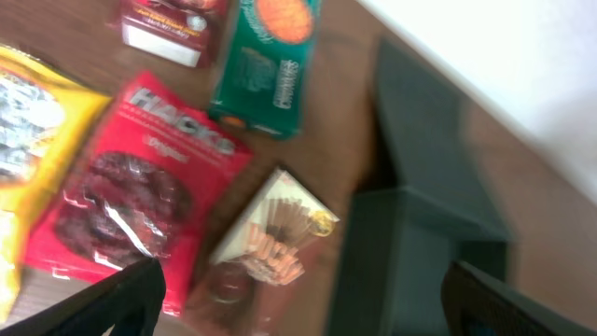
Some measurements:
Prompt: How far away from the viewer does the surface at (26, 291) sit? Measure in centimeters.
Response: Around 20.2 cm

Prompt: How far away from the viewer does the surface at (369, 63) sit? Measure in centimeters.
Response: Around 39.6 cm

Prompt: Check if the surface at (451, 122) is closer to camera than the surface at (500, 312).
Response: No

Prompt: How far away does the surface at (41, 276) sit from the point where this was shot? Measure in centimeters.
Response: Around 20.7 cm

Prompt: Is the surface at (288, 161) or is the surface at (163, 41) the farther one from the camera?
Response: The surface at (288, 161)

